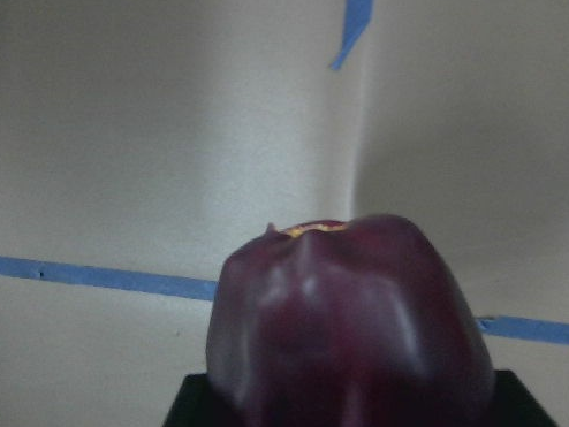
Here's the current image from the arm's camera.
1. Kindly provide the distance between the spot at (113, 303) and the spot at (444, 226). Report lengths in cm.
about 15.4 centimetres
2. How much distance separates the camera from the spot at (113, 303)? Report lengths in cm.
about 25.4 centimetres
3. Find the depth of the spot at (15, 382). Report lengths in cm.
about 28.2 centimetres
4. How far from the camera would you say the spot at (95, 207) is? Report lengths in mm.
about 240 millimetres
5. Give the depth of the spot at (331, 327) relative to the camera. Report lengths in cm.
about 14.5 centimetres
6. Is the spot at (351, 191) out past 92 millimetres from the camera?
yep
